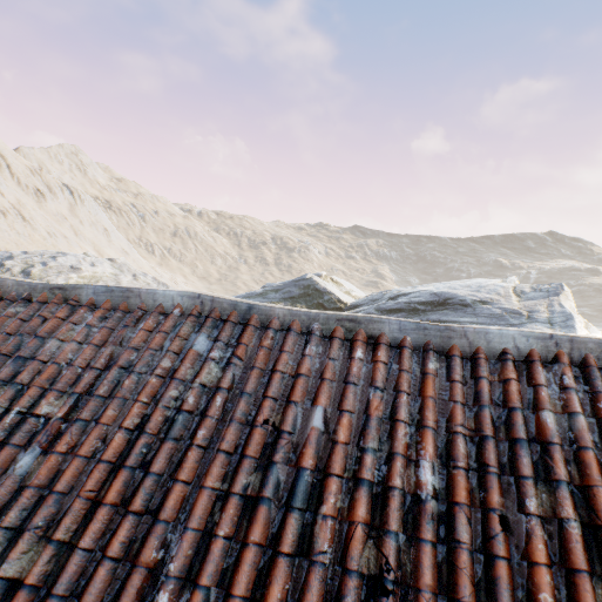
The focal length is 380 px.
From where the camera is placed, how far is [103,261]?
107 feet

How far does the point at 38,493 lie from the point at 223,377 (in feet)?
4.24

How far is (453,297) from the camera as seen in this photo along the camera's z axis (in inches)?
738

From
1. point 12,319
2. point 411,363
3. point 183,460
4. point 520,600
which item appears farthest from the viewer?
point 12,319

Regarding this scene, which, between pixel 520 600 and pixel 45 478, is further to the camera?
pixel 45 478

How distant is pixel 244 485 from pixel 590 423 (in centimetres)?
225

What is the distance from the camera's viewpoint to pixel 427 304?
63.0 feet

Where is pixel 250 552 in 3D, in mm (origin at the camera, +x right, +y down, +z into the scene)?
(-259, 1354, 2157)

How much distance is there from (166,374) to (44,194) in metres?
87.3

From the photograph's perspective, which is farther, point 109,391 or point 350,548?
point 109,391

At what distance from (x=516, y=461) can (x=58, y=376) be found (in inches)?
136

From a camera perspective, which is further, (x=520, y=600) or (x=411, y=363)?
(x=411, y=363)

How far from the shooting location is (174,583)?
2.13 metres

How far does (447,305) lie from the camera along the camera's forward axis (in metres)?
18.6

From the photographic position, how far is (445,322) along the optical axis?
17.5 metres

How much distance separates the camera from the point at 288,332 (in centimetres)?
318

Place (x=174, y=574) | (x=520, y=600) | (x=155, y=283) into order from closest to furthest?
1. (x=520, y=600)
2. (x=174, y=574)
3. (x=155, y=283)

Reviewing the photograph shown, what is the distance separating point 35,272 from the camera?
2642cm

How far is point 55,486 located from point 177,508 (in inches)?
32.2

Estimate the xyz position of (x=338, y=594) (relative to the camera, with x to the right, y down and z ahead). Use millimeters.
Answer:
(203, 1482, 1998)

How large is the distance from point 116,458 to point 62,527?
16.7 inches

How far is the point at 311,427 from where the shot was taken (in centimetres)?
258

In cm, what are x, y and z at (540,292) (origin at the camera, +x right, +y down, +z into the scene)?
(1229, -40, 1830)
